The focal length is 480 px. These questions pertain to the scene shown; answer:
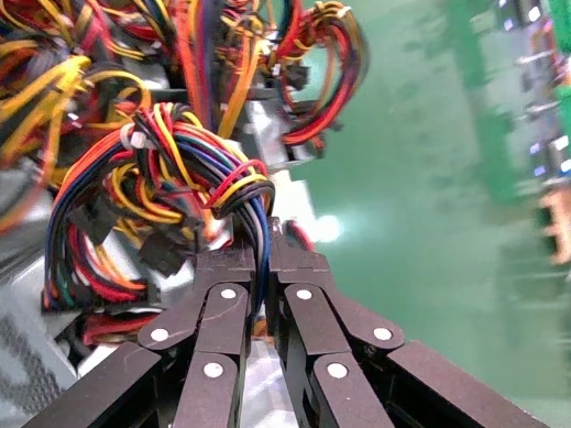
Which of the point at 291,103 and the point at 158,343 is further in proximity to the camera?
the point at 291,103

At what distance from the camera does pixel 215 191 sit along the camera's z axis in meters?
0.141

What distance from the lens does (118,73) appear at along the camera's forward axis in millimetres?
218

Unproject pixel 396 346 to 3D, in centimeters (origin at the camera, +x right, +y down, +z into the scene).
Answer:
(2.2, 2.7, 9.9)

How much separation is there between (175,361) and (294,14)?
37.7cm

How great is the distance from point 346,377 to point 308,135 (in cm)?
37.2

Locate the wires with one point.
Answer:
(179, 179)

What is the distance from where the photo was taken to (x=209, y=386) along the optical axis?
83 mm

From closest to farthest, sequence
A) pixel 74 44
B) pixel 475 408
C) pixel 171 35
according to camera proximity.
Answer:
pixel 475 408
pixel 74 44
pixel 171 35

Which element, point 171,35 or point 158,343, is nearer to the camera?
point 158,343

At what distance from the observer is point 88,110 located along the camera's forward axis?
215 mm

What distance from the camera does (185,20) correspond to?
32.7cm

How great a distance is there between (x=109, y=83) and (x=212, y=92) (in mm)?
130

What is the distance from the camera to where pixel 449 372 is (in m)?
0.093

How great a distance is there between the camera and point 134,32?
336 millimetres

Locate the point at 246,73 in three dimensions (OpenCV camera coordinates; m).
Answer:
(-0.029, -0.102, 0.350)

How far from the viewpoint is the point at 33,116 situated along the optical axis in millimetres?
173

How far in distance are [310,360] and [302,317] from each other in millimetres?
13
